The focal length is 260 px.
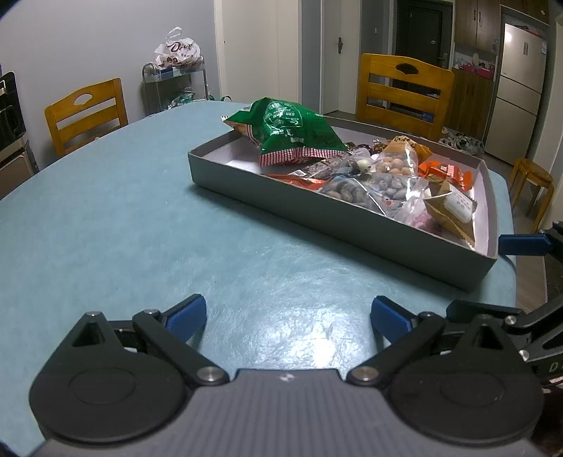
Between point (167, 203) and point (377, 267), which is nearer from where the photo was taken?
point (377, 267)

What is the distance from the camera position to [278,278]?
0.175 metres

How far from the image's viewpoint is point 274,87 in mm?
2090

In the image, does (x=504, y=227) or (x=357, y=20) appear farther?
(x=357, y=20)

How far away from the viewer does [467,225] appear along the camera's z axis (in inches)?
6.86

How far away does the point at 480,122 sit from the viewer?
225.9cm

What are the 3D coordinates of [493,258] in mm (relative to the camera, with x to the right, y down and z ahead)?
(132, 15, 126)

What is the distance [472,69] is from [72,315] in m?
3.734

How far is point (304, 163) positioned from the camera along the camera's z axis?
0.281 metres

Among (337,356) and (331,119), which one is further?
(331,119)

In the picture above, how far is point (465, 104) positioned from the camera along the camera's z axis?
2.294m

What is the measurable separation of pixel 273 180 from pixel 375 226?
87mm

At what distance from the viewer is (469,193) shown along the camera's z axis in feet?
0.707

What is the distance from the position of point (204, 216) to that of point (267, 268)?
3.44 inches

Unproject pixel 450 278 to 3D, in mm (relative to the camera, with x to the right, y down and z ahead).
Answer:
(118, 32, 157)

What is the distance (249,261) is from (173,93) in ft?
4.872

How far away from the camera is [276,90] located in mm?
2129
